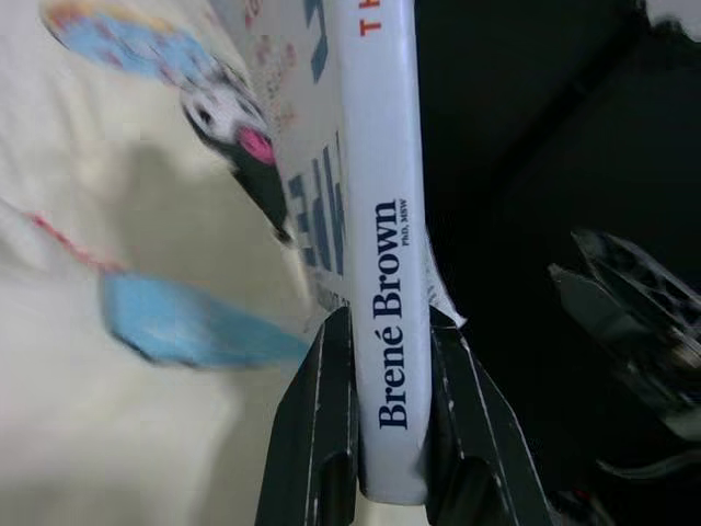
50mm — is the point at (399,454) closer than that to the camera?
No.

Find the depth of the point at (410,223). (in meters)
Around 0.068m.

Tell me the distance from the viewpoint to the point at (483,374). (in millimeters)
That's 77mm.

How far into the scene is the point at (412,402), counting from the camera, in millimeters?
I'd estimate 71mm.

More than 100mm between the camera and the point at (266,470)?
No.

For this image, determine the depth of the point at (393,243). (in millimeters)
Estimated at 69mm.

